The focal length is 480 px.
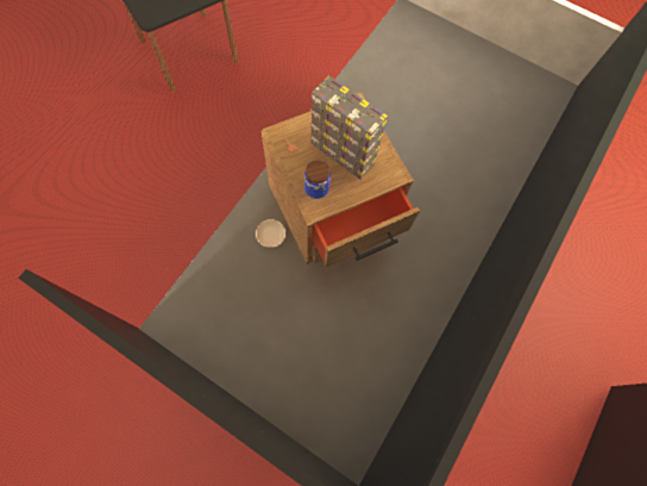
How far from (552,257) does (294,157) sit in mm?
659

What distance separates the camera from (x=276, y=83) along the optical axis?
2.591 m

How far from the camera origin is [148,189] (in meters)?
2.354

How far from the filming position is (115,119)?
97.66 inches

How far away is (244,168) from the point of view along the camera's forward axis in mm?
2413

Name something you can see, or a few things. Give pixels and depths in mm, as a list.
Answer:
- bowl (270, 234): 1508 mm
- box (346, 126): 1069 mm
- jar (316, 179): 1116 mm

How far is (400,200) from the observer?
1294 millimetres

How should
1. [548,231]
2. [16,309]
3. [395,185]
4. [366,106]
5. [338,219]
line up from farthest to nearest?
[16,309] > [338,219] > [395,185] > [366,106] > [548,231]

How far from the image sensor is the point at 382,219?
1.357 m

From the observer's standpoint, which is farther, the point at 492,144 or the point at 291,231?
the point at 492,144

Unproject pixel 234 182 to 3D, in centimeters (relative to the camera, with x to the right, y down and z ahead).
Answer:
(-44.2, -30.0, 238.4)

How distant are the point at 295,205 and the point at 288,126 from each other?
0.717ft

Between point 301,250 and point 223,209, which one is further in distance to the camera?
point 223,209

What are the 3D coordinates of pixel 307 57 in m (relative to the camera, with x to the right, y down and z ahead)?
(-0.090, -1.034, 2.658)

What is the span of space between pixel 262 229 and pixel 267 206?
3.24 inches

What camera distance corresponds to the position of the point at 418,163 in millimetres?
1616

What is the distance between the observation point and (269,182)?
1.541 meters

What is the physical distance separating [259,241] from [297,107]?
1.279 m
